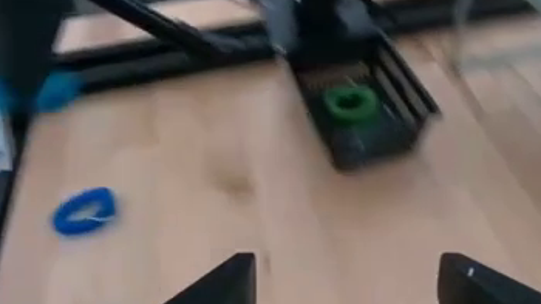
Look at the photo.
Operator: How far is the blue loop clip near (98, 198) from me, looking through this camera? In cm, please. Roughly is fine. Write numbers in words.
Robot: forty-eight centimetres
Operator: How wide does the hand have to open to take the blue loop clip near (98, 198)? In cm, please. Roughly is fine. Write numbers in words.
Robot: six centimetres
